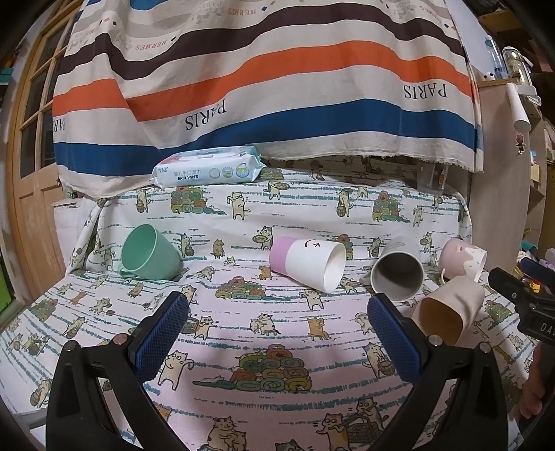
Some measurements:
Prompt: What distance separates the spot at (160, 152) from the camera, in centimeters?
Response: roughly 40.9 centimeters

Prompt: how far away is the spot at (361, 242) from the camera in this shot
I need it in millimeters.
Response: roughly 418 millimeters

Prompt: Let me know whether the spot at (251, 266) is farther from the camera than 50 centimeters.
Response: no

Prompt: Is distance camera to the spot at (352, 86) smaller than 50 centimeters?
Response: yes

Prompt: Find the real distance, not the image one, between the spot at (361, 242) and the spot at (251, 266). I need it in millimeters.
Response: roughly 228 millimeters

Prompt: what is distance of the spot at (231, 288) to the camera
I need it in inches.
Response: roughly 12.5 inches

